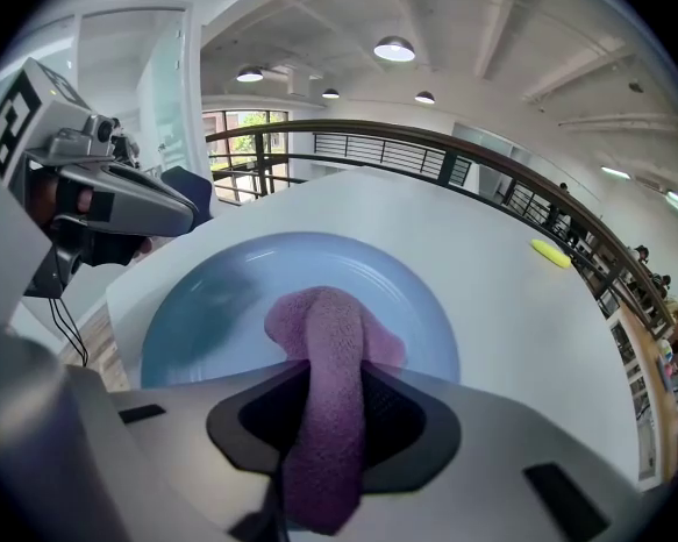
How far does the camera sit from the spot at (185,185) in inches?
29.2 inches.
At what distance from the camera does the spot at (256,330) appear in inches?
6.2 inches.
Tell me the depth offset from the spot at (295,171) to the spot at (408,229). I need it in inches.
-254.3 inches.
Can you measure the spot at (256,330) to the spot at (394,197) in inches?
19.0 inches.
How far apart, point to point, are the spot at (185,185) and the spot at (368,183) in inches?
39.0 inches.
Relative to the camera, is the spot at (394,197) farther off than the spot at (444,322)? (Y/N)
Y.
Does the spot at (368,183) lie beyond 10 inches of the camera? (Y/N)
Y.
